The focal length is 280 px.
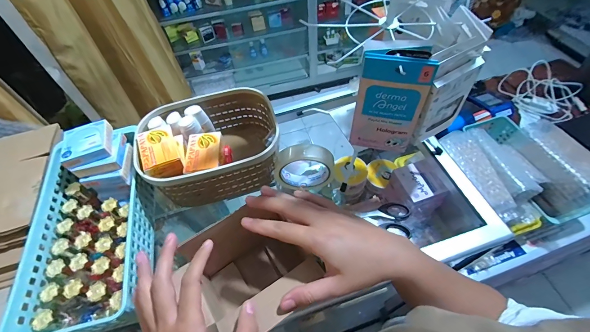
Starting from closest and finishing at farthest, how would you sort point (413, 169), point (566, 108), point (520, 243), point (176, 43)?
point (413, 169) < point (520, 243) < point (566, 108) < point (176, 43)

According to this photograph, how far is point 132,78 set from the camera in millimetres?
1107

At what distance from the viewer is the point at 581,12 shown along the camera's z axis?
179.9 centimetres

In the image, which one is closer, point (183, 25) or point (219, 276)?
point (219, 276)

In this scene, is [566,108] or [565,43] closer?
[566,108]

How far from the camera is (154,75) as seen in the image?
4.298 feet

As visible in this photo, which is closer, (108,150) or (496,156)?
(108,150)

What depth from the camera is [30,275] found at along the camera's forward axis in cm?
35.9

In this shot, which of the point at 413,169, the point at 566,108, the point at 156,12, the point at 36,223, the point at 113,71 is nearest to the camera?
the point at 36,223

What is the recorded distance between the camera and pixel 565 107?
830 millimetres

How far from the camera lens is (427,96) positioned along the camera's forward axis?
33.4cm

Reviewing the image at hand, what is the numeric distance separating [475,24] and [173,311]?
45.9 centimetres

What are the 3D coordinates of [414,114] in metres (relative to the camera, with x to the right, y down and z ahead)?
(0.151, -0.065, 0.358)

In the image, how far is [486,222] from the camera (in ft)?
1.43

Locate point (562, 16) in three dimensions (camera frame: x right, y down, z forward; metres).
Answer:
(1.853, -1.033, 1.971)

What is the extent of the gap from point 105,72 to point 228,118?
2.352 feet

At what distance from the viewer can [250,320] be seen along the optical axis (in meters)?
0.28

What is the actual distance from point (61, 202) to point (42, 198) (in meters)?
0.03

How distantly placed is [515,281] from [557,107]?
0.83 meters

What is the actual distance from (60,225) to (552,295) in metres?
1.72

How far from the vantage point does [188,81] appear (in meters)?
1.89

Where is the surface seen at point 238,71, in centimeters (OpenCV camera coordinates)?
(-38.7, -64.3, 193.3)

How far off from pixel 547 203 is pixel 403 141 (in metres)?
0.43
